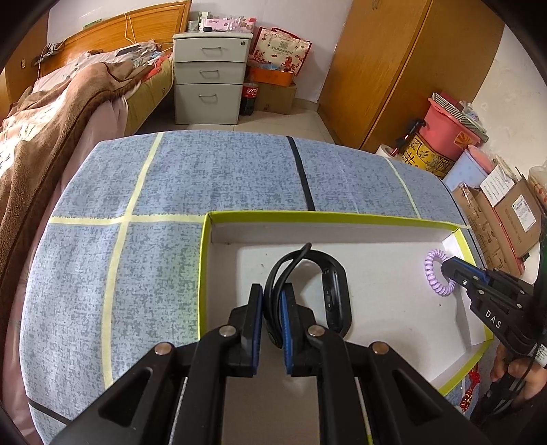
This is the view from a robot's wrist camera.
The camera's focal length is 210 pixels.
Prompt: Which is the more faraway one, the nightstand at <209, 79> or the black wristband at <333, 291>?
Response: It would be the nightstand.

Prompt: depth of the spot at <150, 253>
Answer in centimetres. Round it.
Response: It's roughly 13 centimetres from the lens.

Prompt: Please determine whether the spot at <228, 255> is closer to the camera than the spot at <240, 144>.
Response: Yep.

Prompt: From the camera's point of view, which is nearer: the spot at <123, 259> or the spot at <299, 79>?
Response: The spot at <123, 259> is in front.

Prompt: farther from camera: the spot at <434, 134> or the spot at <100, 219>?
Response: The spot at <434, 134>, I'd say.

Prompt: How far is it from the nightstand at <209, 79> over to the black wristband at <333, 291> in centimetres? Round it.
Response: Best guess: 118 centimetres.

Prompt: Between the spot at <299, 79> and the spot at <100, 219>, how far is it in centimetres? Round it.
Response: About 166 centimetres apart.

